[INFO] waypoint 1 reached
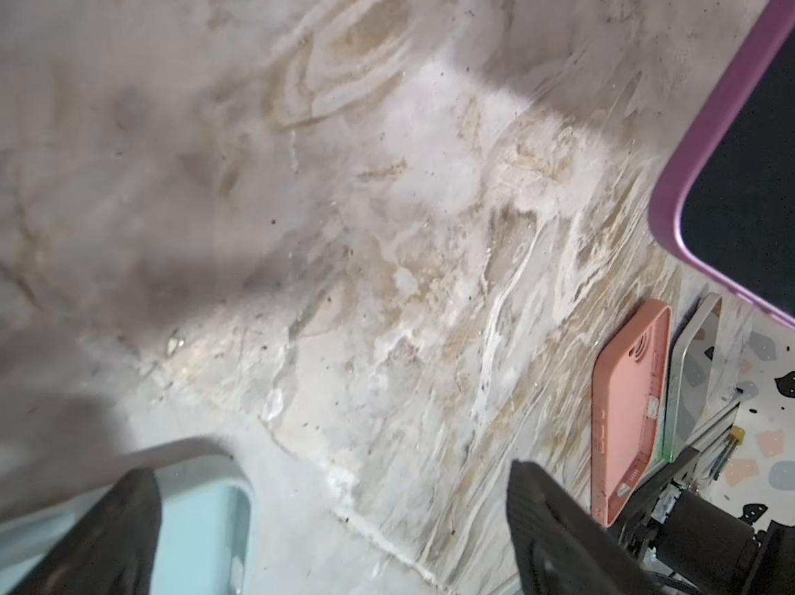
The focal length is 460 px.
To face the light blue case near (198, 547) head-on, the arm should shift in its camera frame down.
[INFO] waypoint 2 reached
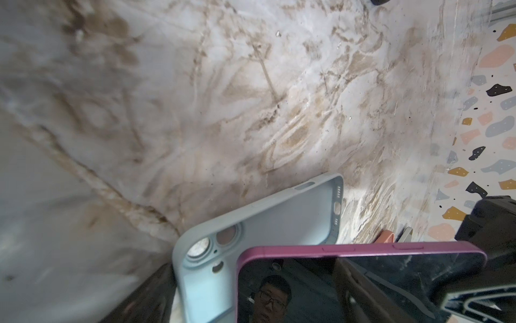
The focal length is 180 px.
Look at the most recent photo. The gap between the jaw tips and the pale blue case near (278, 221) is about 5.0 centimeters.
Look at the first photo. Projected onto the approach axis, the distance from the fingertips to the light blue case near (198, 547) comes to 1.4 centimeters.
